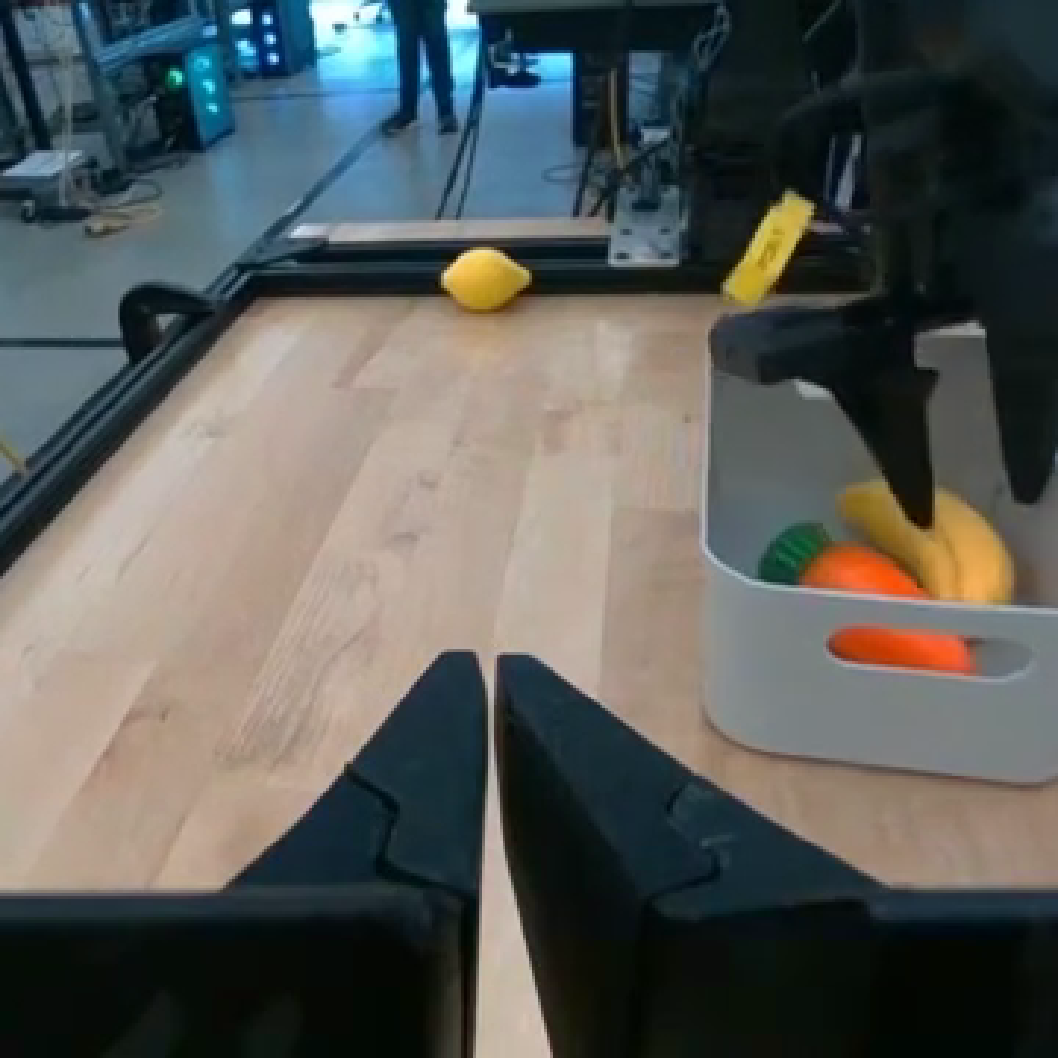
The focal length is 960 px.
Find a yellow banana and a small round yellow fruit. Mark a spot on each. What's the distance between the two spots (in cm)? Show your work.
Yellow banana: at (944, 542), depth: about 38.1 cm
Small round yellow fruit: at (486, 280), depth: about 69.9 cm
Gap in the image plane: about 24.8 cm
Depth gap = 69.9 - 38.1 = 31.8 cm
Distance = sqrt(gap in the image plane^2 + depth gap^2) = sqrt(24.8^2 + 31.8^2) = 40.3 cm
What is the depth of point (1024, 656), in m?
0.30
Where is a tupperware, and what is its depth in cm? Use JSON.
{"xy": [886, 724], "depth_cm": 32.0}
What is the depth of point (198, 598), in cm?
46.0
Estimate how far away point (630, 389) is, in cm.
58.8
